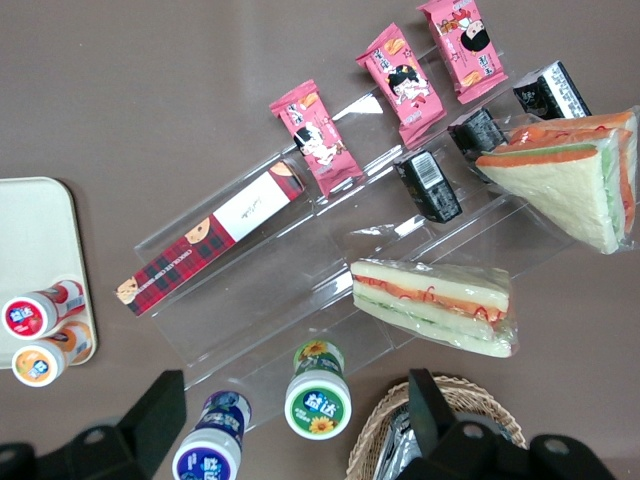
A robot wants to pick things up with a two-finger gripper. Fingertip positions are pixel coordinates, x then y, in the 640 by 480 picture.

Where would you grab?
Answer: [[197, 215], [231, 258]]

